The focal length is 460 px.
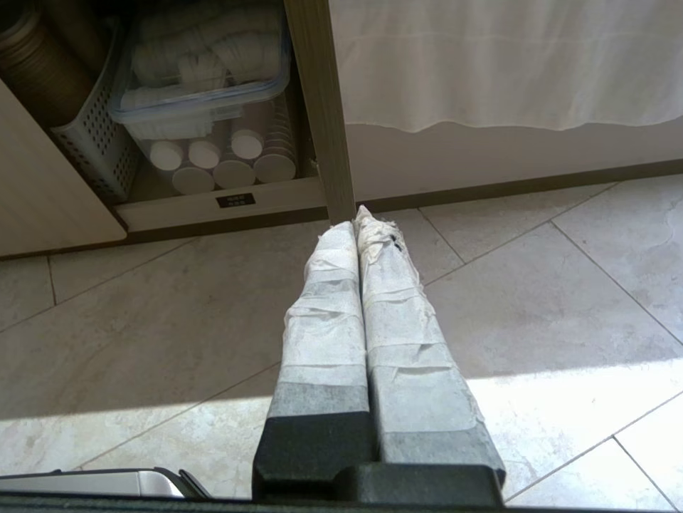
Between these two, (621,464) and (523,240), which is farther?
(523,240)

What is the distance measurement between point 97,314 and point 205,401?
0.311 meters

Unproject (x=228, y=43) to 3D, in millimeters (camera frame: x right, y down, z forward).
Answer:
(-203, -381, 799)

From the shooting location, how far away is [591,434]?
0.663 meters

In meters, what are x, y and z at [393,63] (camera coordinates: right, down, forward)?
(0.071, -0.271, 0.640)

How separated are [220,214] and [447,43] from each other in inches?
20.23

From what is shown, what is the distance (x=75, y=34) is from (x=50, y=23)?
55 millimetres

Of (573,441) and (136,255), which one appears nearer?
(573,441)

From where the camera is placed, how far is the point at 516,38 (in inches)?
24.46

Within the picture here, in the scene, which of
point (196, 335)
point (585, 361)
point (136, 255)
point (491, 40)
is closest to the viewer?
point (491, 40)

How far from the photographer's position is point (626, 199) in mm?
885

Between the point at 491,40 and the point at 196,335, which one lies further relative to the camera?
the point at 196,335

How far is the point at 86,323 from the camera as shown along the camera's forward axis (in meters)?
0.863

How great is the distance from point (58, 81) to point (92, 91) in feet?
0.183

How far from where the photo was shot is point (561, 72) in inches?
26.10

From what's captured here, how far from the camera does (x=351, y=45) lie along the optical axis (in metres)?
0.620

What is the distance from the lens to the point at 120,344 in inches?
32.59

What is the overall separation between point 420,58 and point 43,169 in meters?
0.632

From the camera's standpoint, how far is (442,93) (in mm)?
683

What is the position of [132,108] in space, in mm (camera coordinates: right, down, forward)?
(-344, -242, 724)

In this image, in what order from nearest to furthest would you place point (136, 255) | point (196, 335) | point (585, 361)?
point (585, 361) < point (196, 335) < point (136, 255)

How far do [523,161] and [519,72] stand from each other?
0.683 feet

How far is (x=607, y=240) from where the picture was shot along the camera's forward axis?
840 millimetres
